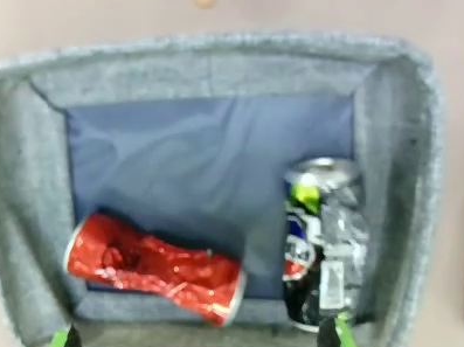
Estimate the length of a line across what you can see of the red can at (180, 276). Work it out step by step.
Physical size ~ 12.3 cm
Edges: (71, 239), (241, 297)
Size in the image = sqrt((241 - 71)**2 + (297 - 239)**2) = 180 px
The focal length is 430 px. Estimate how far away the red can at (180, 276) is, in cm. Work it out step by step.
Depth = focal length * physical size / size in the image = 430 * 12.3 / 180 = 29.4 cm
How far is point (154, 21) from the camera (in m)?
0.286
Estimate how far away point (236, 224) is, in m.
0.318
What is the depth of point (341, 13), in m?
0.257
